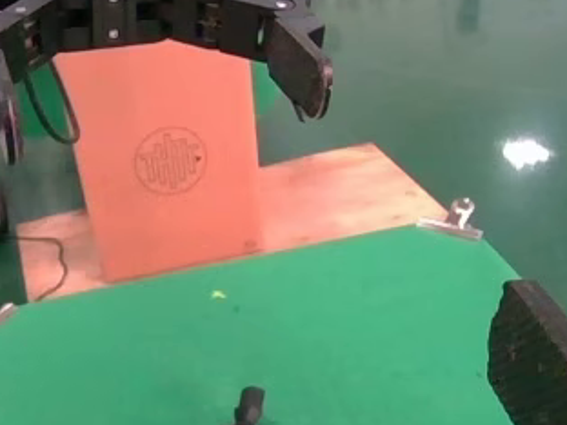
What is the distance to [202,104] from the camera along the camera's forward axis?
136.6 centimetres

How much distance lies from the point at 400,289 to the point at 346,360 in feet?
0.353

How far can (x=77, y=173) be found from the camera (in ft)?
6.315

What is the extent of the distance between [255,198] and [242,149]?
104mm

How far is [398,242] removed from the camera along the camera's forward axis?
2.653 ft

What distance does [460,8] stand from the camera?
2.494 m

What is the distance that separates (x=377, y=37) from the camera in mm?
2343

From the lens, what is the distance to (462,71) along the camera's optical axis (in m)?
2.149

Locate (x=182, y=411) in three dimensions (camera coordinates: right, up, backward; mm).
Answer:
(-83, -163, -634)

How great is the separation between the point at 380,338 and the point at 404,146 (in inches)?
46.98

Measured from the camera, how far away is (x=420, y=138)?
6.175ft

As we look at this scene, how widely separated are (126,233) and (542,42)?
1.366 meters

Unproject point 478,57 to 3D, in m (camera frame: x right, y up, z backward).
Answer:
(0.510, 0.409, -2.211)

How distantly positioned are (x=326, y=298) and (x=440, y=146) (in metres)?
1.167

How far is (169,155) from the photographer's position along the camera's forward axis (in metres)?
1.405

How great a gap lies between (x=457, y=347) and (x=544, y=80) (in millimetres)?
1541

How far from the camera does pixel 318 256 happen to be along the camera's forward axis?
794 millimetres

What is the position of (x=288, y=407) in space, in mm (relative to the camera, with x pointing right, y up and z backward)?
(3, -159, -640)
